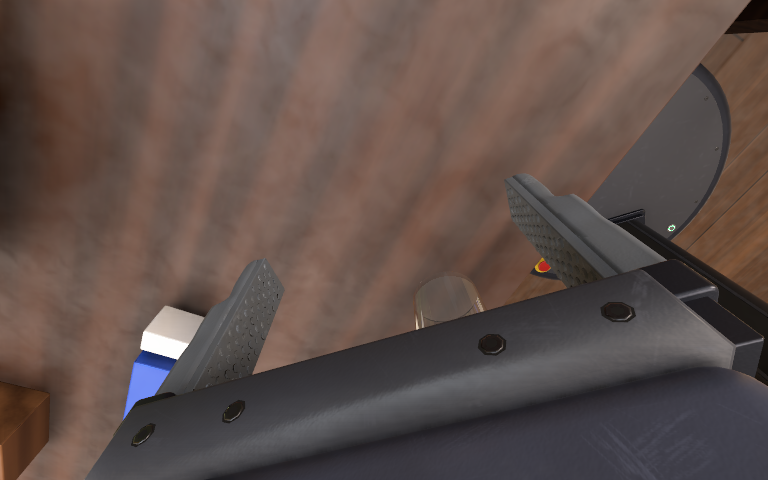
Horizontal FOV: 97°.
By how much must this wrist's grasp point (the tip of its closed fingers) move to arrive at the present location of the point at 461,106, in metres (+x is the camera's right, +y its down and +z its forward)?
(0.056, -0.097, 0.096)

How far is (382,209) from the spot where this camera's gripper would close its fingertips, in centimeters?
13.7

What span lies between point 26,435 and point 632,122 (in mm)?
664

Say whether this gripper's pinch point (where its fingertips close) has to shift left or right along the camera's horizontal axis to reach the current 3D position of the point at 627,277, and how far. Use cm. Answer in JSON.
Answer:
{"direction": "right", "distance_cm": 4.3}

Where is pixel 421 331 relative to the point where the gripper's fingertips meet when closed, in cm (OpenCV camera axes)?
(0.7, 1.9, -8.9)

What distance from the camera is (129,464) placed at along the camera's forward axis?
0.210 ft

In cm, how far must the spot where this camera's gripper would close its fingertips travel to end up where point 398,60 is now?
14.8

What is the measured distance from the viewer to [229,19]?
0.223 m

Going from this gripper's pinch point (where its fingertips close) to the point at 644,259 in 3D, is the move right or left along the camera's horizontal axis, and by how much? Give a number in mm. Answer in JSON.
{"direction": "right", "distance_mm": 60}

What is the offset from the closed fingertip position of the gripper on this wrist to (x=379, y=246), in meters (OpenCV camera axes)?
(-0.005, 0.007, 0.152)

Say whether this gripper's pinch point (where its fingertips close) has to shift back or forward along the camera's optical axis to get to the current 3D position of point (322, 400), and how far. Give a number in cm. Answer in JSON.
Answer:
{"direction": "back", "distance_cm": 9.5}

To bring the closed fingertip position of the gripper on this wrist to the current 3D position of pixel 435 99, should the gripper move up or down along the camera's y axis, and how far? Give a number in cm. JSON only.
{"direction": "up", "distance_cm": 10.1}

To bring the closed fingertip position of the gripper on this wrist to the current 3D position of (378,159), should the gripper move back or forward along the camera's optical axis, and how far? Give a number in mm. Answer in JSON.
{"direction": "forward", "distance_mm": 114}

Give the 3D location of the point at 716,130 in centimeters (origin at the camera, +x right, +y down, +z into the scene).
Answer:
(74.3, -24.5, 76.6)

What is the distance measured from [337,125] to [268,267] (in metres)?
0.140

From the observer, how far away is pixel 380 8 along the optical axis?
0.222 metres

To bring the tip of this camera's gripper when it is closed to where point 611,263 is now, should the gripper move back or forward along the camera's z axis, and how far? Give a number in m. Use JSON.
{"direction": "back", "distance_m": 0.074}

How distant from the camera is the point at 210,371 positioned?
104mm

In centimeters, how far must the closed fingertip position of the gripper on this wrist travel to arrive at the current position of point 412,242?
15.2

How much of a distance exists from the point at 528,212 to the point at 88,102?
0.994 ft
